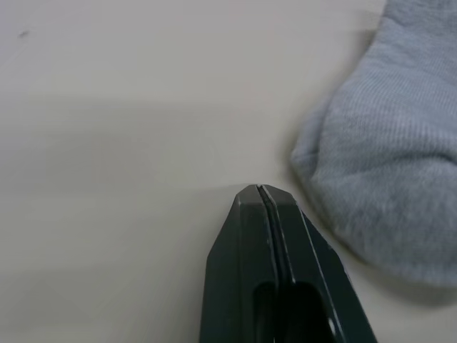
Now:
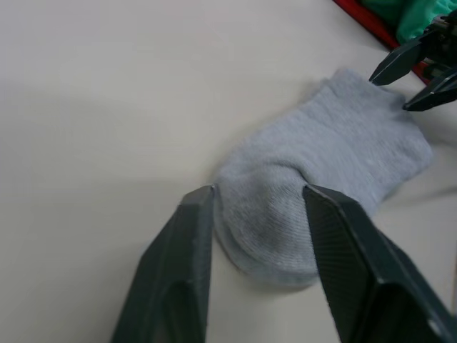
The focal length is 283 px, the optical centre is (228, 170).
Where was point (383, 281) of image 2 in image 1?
on the gripper
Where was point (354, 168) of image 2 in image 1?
out of view
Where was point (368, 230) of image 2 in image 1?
on the gripper
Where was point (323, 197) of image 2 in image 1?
on the gripper
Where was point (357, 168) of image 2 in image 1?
out of view
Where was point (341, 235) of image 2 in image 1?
on the gripper
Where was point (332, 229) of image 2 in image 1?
on the gripper
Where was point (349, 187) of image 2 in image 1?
out of view
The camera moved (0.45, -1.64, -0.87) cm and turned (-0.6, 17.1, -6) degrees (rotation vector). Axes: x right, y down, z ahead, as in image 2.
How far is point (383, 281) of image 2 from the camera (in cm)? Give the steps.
In image 1: it moves with the camera, so can't triangulate
Estimated depth ≈ 5.7 cm
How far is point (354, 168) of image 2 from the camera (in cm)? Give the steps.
In image 1: out of view, so can't triangulate
Estimated depth ≈ 16.0 cm
